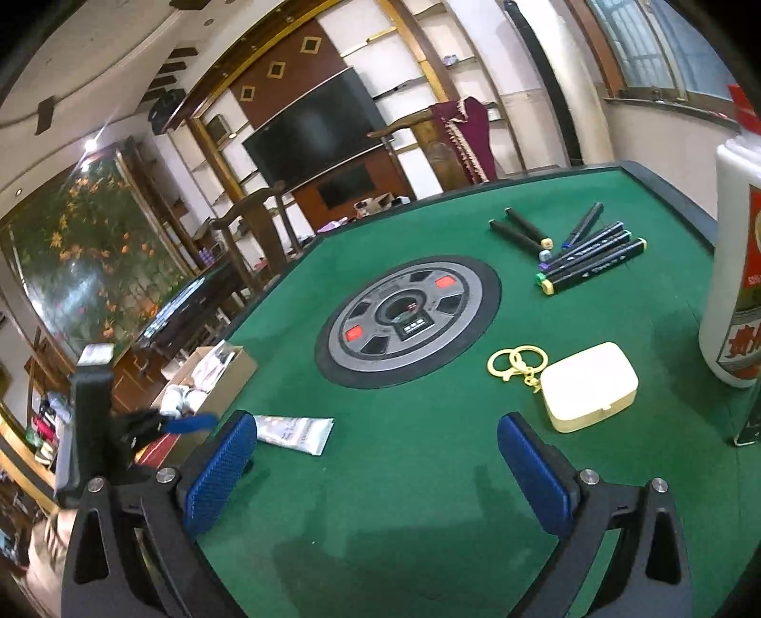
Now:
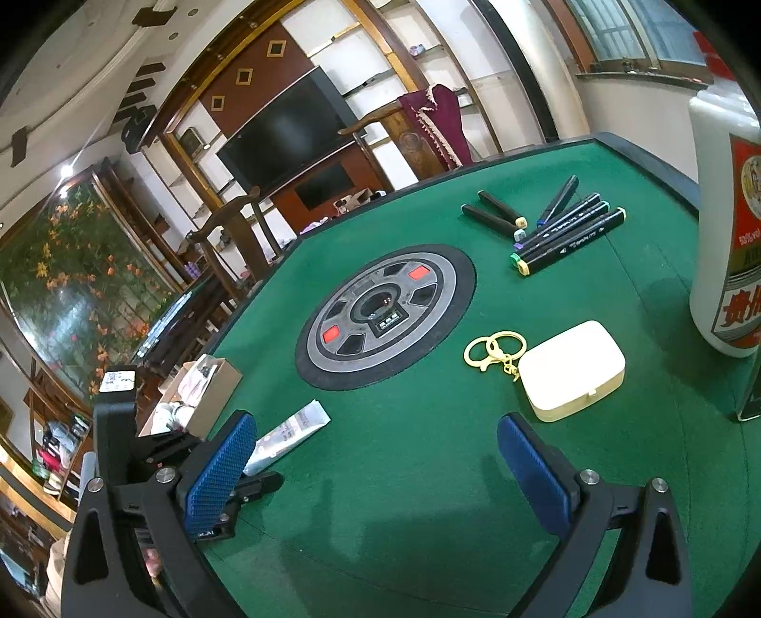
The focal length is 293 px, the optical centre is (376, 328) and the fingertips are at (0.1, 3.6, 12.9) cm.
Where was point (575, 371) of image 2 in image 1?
[592, 386]
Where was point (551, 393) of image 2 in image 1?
[569, 406]
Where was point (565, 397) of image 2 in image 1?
[581, 411]
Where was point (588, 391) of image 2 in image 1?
[602, 407]
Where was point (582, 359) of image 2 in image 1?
[599, 376]
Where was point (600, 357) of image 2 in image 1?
[615, 376]
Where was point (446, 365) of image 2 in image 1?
[470, 373]
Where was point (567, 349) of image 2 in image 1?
[586, 366]
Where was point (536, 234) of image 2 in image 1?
[561, 256]
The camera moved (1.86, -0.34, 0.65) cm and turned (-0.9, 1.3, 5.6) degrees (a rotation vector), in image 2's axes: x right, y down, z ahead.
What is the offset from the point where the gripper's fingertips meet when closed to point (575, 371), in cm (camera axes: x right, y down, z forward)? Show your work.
Match in image 1: (592, 386)
Lens distortion: too large to triangulate
Depth ≈ 13.4 cm
Right of the camera ≈ 11.1 cm
Down from the camera ≈ 2.4 cm
Offset = (right, down, depth) - fingertips = (11.1, 2.4, 13.4) - (0.1, 3.6, 12.9) = (11.0, -1.2, 0.5) cm
If I closed now, would that point be between the fingertips? no
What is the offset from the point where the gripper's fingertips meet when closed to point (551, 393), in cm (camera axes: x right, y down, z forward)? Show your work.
Match in image 1: (569, 406)
Lens distortion: too large to triangulate
Depth ≈ 13.6 cm
Right of the camera ≈ 9.6 cm
Down from the camera ≈ 3.6 cm
Offset = (right, down, depth) - fingertips = (9.6, 3.6, 13.6) - (0.1, 3.6, 12.9) = (9.5, 0.0, 0.7) cm
If I closed now, would that point be between the fingertips? no
